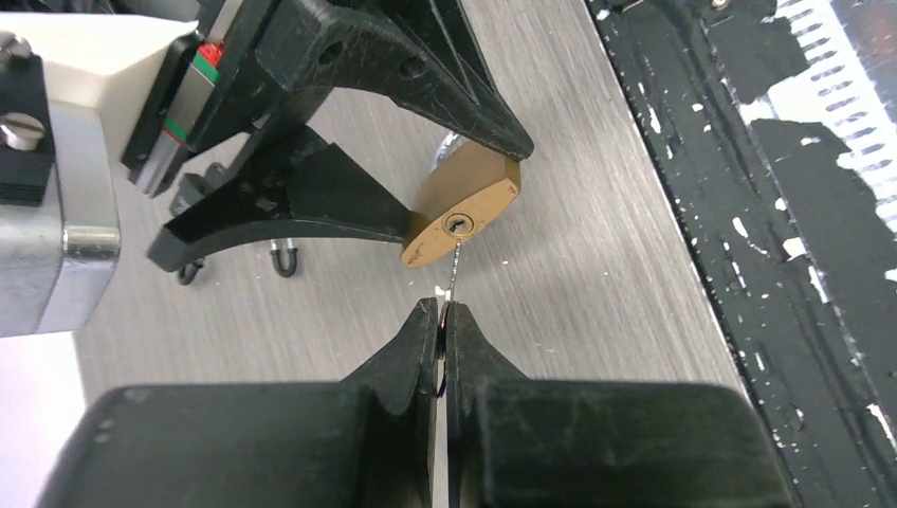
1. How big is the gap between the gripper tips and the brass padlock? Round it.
6 centimetres
